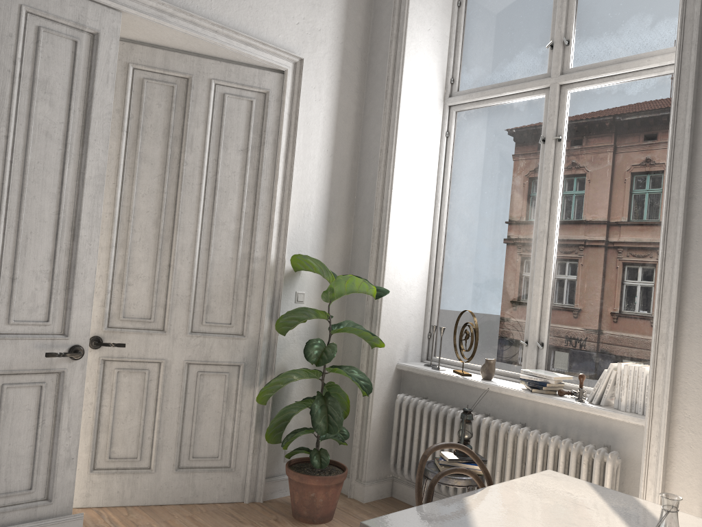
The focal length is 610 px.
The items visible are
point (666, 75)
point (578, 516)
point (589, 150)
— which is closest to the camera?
point (578, 516)

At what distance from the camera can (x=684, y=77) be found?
2.83 meters

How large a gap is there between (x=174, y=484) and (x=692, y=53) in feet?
12.1

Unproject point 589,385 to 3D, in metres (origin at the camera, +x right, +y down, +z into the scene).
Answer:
(1.40, 0.69, 3.58)

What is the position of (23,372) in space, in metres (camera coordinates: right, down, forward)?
(-1.63, 0.52, 3.03)

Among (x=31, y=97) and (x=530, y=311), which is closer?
(x=31, y=97)

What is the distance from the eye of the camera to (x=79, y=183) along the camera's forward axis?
125 inches

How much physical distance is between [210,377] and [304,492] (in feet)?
3.02

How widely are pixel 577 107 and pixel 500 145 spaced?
573 mm

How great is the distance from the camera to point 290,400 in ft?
13.6

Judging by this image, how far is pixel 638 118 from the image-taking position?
11.4 feet

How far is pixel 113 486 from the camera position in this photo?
12.0 feet

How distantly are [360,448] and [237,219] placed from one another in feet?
5.81

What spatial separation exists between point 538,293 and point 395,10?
2.19m

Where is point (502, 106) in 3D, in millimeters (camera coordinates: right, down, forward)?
(1044, -1117, 4178)

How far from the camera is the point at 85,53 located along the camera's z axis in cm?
317

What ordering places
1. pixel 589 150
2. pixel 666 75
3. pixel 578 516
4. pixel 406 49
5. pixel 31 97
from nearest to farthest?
1. pixel 578 516
2. pixel 31 97
3. pixel 666 75
4. pixel 589 150
5. pixel 406 49

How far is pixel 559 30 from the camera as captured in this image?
3853 millimetres

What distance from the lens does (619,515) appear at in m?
2.07

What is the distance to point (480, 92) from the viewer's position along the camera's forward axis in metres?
4.26

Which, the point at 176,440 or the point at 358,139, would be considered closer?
the point at 176,440

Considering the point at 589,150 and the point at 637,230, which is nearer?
the point at 637,230

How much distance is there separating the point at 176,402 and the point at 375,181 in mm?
1991
